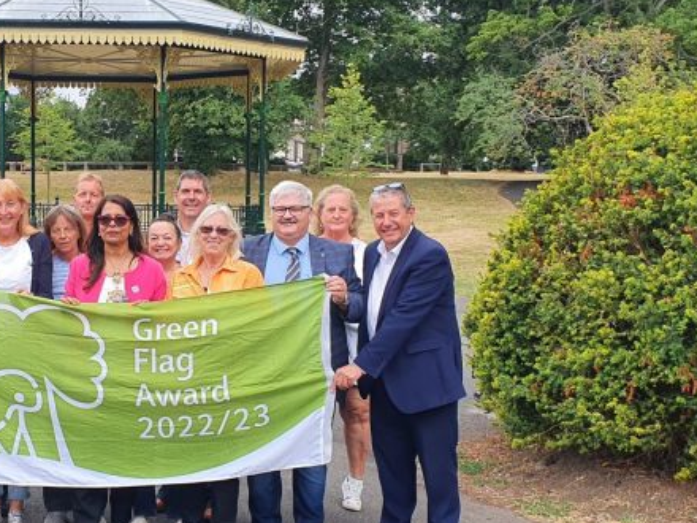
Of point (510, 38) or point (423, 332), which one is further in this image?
point (510, 38)

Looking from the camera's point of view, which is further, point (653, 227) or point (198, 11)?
point (198, 11)

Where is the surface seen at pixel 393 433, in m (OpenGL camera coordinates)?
(0.22, -0.88, -5.63)

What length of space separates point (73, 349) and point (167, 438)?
2.22ft

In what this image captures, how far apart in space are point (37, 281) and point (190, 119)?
133 feet

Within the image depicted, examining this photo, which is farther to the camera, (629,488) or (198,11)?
(198,11)

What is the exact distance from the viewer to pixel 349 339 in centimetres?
620

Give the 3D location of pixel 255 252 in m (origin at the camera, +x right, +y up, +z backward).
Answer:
(-0.53, 0.05, -6.20)

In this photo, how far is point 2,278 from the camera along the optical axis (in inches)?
223

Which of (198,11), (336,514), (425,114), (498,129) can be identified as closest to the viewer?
(336,514)

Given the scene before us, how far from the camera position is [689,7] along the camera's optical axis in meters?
44.8

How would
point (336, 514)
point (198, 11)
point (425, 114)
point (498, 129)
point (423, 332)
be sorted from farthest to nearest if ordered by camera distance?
point (425, 114)
point (498, 129)
point (198, 11)
point (336, 514)
point (423, 332)

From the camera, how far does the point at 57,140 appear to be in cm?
4343

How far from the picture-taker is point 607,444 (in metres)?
6.97

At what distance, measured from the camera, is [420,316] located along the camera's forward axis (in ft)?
17.6

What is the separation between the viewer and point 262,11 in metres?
45.3

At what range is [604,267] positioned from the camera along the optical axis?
682 cm

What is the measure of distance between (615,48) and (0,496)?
37.1m

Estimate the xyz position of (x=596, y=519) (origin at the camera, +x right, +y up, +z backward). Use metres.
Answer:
(1.42, -1.50, -6.56)

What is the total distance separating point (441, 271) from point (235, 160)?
47535mm

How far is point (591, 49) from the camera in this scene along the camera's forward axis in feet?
133

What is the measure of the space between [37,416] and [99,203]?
1353 mm

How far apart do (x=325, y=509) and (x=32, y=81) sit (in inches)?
649
